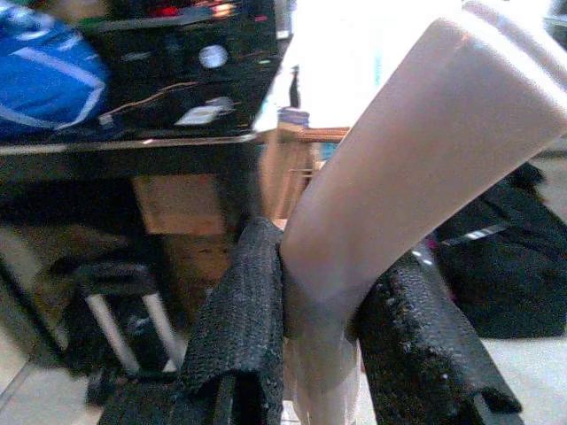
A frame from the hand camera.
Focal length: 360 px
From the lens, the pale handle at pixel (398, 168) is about 0.058 metres away.
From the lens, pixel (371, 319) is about 0.071 metres away.
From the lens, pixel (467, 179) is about 0.058 metres away.
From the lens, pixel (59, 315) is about 1.000 metres away.
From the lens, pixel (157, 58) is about 0.928 metres away.
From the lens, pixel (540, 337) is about 0.931 metres away.
